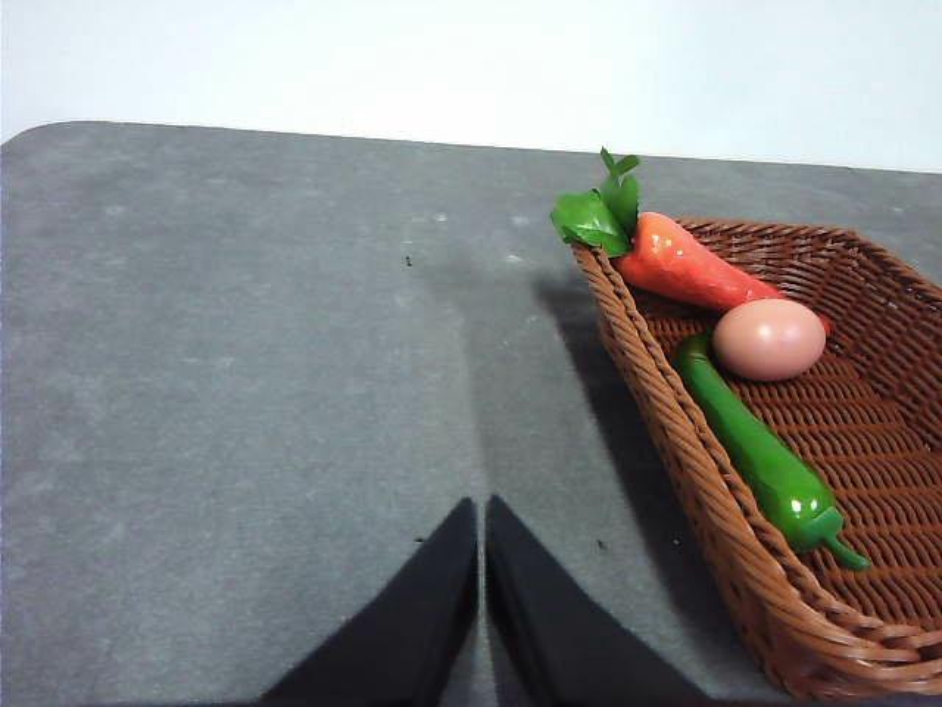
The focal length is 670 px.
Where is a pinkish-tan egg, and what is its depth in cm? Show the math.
Position in the image: (767, 340)
Opposite edges: (713, 339), (826, 339)
Span in the image = 826 − 713 = 113 px
True span ≈ 5.7 cm
Distance = focal length × true span / span in the image = 670 × 5.7 / 113 = 33.8 cm
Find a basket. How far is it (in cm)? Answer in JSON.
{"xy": [692, 485], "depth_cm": 23.0}
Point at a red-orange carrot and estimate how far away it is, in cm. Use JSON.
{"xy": [692, 265], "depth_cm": 37.4}
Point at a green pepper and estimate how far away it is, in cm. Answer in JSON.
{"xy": [758, 451], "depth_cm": 27.0}
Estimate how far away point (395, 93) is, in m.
0.70
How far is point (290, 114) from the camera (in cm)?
69.7
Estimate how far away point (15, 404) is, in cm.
31.6
